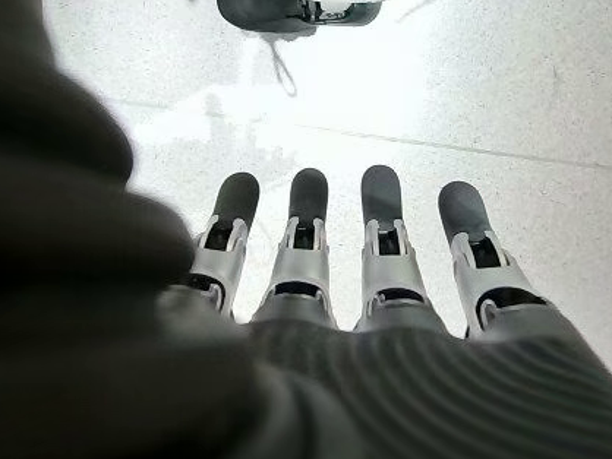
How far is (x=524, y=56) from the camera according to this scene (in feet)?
1.669

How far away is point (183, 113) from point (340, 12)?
8.84 inches

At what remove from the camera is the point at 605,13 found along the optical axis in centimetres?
48.8

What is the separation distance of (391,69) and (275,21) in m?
0.153

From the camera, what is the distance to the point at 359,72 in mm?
515

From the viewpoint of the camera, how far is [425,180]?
1.872ft

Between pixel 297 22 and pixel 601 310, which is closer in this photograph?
pixel 297 22

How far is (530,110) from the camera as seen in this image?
21.03 inches

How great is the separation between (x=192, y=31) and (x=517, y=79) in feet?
1.310

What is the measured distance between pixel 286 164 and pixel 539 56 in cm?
33.7

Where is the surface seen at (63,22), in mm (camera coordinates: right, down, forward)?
(-282, -241, 481)

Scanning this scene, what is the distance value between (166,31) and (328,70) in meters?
0.198

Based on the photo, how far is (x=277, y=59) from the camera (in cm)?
50.7

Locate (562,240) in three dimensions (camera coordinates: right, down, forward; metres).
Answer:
(0.352, 0.014, 0.601)

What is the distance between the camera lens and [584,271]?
0.618 metres

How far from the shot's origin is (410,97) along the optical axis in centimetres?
52.8

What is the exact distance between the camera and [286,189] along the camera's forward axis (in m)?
0.571

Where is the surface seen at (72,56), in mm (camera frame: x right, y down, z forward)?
(-278, -207, 496)

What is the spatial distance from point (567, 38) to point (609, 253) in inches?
11.88
